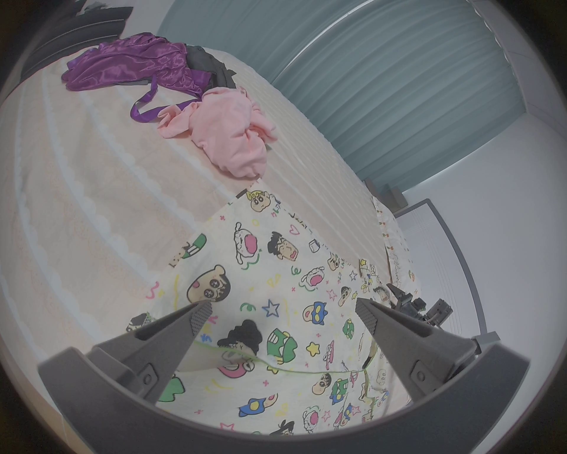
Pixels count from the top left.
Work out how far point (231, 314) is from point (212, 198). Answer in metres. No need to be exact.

0.15 metres

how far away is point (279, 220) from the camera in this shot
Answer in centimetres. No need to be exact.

27 centimetres

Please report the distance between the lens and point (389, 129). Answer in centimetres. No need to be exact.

104 centimetres

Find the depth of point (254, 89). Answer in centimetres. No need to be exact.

54 centimetres

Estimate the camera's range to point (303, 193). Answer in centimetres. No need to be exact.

38 centimetres

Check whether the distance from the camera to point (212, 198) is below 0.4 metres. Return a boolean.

True

